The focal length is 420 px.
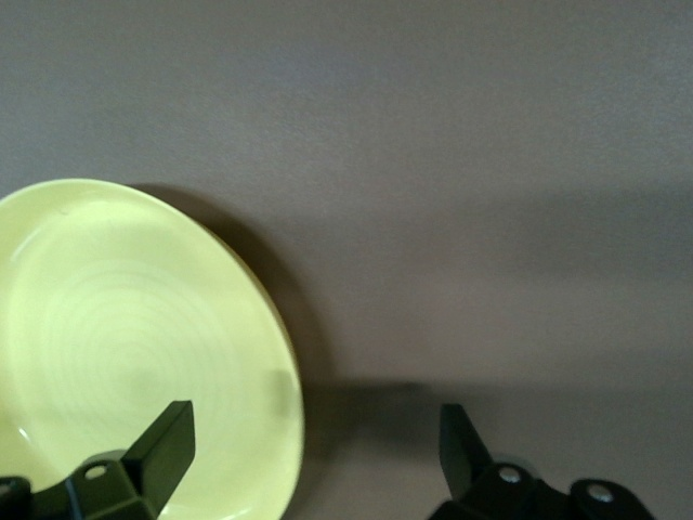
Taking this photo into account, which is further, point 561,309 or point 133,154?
point 133,154

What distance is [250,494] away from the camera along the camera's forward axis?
187 mm

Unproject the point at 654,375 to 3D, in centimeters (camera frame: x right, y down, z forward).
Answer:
(10.6, 4.0, 14.5)

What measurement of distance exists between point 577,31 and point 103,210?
0.618 ft

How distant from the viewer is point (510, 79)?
0.453 feet

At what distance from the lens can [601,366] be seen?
5.84 inches

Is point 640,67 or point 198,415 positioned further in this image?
point 198,415

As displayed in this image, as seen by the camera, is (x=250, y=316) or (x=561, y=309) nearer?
(x=561, y=309)

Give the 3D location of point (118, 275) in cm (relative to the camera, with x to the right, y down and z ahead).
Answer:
(-10.1, 0.6, 18.3)

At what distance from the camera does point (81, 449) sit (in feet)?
0.69

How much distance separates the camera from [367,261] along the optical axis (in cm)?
16.1

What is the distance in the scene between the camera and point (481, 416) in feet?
0.53

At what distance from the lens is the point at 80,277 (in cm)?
18.8

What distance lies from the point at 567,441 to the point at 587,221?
0.271 ft

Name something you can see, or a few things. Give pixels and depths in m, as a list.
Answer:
- yellow plate (130, 347): 0.190 m

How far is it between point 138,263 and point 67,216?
3.8cm

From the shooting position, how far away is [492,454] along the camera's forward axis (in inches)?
6.45
